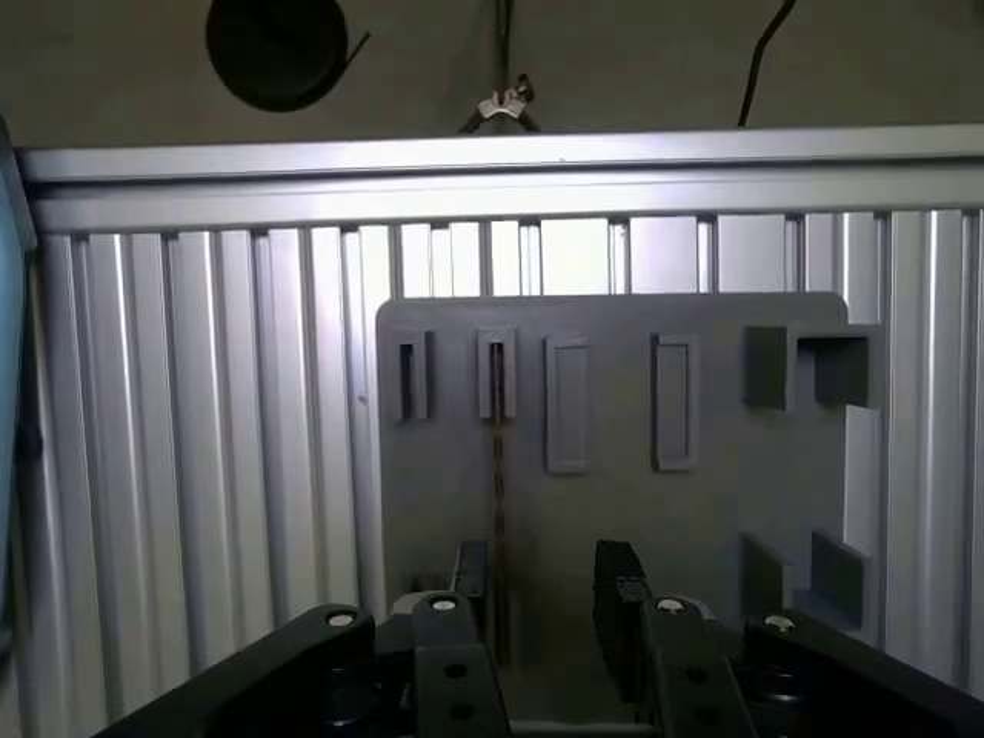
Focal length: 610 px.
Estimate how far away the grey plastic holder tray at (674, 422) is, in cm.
27.2
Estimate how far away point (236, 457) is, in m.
0.272
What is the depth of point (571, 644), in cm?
27.3
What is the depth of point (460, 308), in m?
0.259
